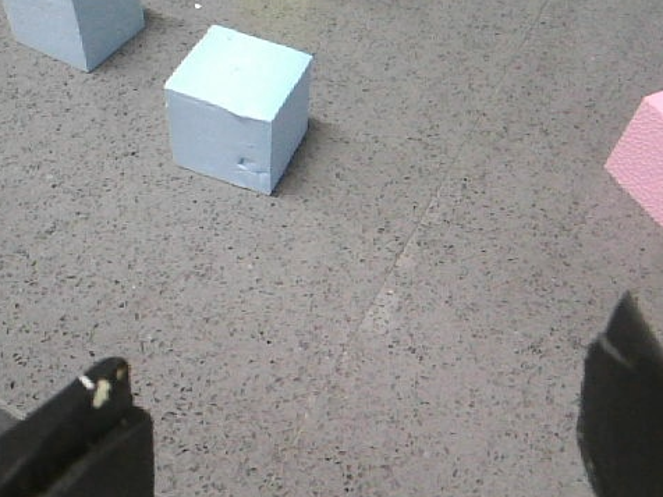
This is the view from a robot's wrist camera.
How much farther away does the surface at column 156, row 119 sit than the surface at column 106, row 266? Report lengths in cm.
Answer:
Around 6.5 cm deeper.
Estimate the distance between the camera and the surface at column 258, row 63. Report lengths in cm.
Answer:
Maybe 37.0 cm.
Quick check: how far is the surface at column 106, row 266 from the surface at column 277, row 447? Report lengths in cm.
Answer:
Just about 12.9 cm.
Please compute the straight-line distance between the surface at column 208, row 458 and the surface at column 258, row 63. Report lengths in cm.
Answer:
Around 20.3 cm, point to point.
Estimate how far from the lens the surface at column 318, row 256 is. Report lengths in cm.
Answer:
It's 37.1 cm away.
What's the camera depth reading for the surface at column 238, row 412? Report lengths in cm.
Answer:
31.7 cm or so.
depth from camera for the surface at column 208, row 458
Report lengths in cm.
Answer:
Around 30.4 cm.
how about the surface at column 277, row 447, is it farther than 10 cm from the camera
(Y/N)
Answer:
Y
